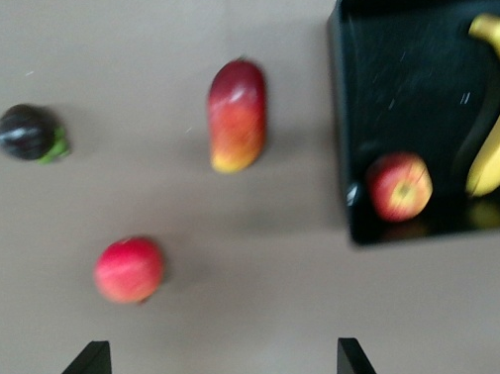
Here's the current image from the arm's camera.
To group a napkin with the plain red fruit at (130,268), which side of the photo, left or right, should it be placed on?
Left.
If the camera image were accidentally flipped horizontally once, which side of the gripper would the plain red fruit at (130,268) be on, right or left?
Right.
